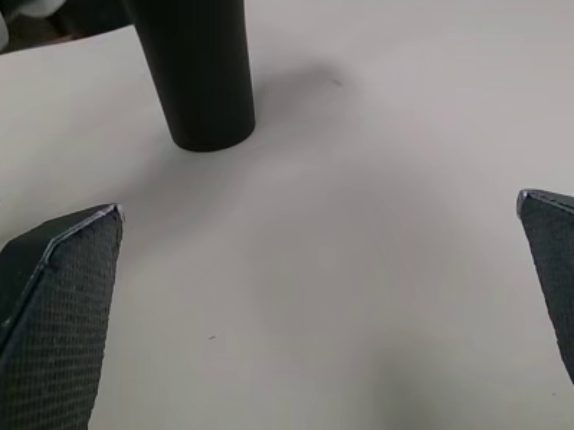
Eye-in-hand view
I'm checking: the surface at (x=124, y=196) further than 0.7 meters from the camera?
no
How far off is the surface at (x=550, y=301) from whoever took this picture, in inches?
3.8 inches, roughly.
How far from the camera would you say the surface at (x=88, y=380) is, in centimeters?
Close to 8.1 centimeters.
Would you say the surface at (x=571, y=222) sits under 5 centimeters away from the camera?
no
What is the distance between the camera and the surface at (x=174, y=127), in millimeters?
I'd estimate 388 millimeters.
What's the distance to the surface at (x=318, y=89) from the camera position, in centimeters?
Roughly 45.4 centimeters.
